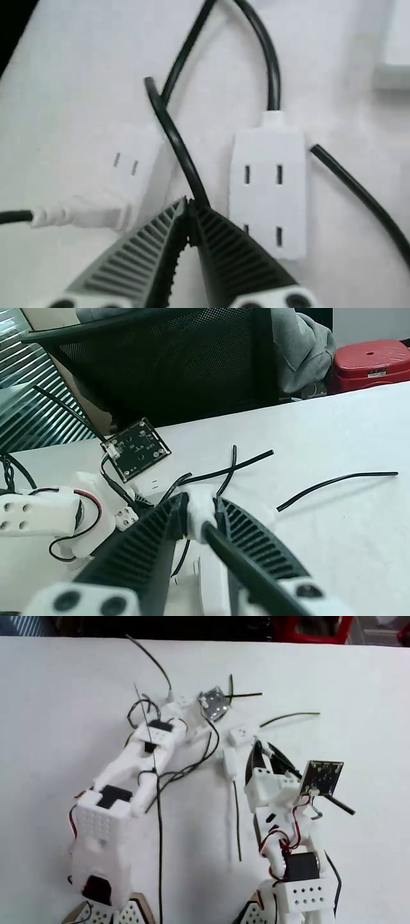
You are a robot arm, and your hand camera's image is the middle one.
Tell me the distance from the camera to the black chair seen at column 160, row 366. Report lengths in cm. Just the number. 53.1
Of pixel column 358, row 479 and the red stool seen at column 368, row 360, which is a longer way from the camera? red stool seen at column 368, row 360
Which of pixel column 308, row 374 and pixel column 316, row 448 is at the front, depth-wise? pixel column 316, row 448
